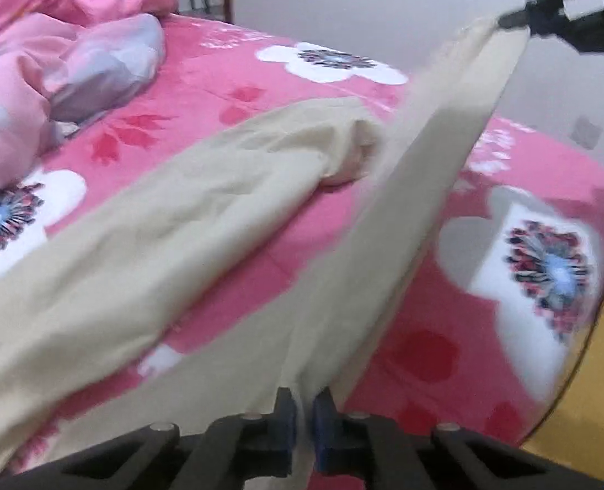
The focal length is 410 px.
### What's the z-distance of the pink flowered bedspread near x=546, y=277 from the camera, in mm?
The camera is 330 mm from the pink flowered bedspread near x=546, y=277.

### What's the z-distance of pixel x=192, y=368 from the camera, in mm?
The camera is 262 mm from pixel x=192, y=368.

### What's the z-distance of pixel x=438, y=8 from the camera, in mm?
The camera is 1120 mm from pixel x=438, y=8.

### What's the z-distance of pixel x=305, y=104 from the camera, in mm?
The camera is 456 mm from pixel x=305, y=104.

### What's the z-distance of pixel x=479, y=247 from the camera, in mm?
The camera is 350 mm from pixel x=479, y=247.

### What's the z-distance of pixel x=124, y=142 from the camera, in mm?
The camera is 471 mm from pixel x=124, y=142.

